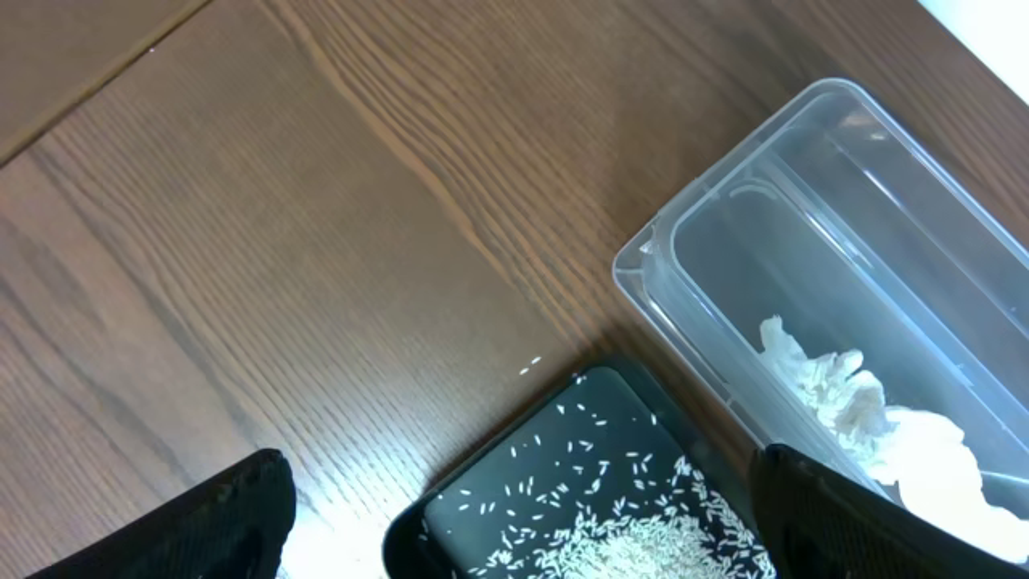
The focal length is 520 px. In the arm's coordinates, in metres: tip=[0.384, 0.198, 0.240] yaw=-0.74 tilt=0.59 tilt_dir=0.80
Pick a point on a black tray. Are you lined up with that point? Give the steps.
Black tray: pixel (613, 415)
Going straight down, the gripper lands at: (507, 390)
Error right in the picture ≈ 0.067 m
Error up in the picture ≈ -0.016 m
Picture right, in the arm's axes = (cos(yaw), sin(yaw)) = (cos(-0.74), sin(-0.74)) = (0.738, -0.674)
Picture up, in the arm's axes = (-sin(yaw), cos(yaw)) = (0.674, 0.738)
Move = error right * picture right + error up * picture up = 0.067 * (0.738, -0.674) + (-0.016) * (0.674, 0.738) = (0.039, -0.057) m
Goal = tip + move = (0.384, 0.198) + (0.039, -0.057) = (0.423, 0.141) m
Length of the move = sqrt(0.039^2 + (-0.057)^2) = 0.069 m
Lined up (within 0.02 m)? 0.069 >= 0.02, so no
